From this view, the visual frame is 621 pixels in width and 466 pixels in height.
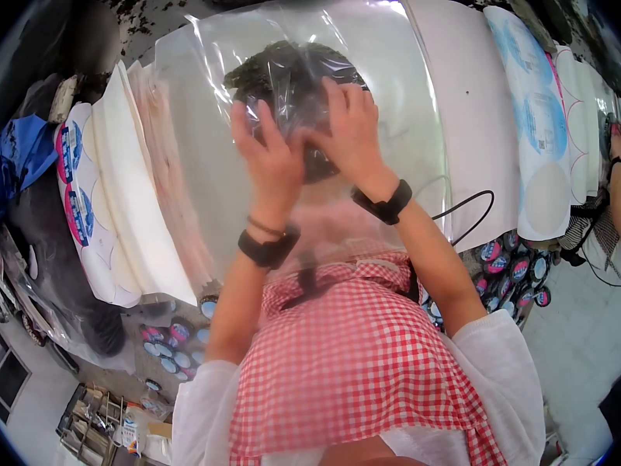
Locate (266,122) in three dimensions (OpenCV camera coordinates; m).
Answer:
(-0.050, -0.125, 0.246)

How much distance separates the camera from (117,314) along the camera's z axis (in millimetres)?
516

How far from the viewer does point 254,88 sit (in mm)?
250

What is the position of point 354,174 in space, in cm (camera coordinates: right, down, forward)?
(5.3, -6.9, 27.6)

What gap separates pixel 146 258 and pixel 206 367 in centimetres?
27.4

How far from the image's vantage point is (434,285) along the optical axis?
0.922 feet

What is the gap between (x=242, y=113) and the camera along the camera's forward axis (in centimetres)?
24.3

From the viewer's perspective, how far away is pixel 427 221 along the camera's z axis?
0.946ft

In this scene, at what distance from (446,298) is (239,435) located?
28.7cm

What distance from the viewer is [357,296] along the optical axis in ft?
0.796

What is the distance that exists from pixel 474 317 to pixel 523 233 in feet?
1.010

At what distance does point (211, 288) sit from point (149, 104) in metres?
0.353

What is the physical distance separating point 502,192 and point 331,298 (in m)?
0.401

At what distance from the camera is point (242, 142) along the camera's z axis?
246 mm

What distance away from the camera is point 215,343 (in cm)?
28.7

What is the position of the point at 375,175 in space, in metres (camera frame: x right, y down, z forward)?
(0.077, -0.069, 0.272)

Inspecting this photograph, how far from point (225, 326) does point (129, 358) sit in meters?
0.550

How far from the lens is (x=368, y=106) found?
0.861 feet
